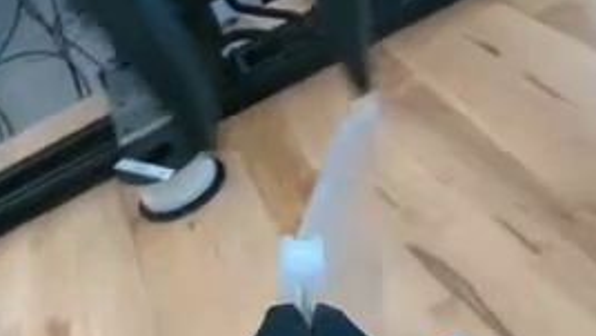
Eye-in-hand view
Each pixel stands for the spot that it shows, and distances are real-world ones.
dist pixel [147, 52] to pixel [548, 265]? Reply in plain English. Estimated: 25.5cm.
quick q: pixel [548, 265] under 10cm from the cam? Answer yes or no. No.
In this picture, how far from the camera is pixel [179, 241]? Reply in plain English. That's 45.8cm.
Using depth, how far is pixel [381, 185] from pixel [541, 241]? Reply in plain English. I'd say 10.7cm.
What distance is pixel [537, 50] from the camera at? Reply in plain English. 48.2cm, roughly.
